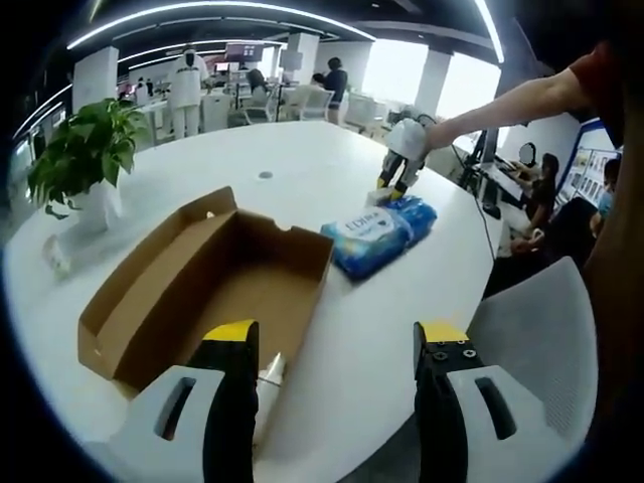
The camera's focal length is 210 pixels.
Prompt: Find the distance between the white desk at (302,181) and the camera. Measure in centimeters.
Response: ~56.1 cm

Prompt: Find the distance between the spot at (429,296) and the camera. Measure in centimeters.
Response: ~34.0 cm

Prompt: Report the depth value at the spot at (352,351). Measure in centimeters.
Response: ~25.2 cm

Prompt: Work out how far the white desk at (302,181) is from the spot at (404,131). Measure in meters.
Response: ~0.308 m

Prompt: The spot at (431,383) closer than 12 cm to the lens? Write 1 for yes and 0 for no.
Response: 1

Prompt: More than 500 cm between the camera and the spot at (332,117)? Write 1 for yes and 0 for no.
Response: 0

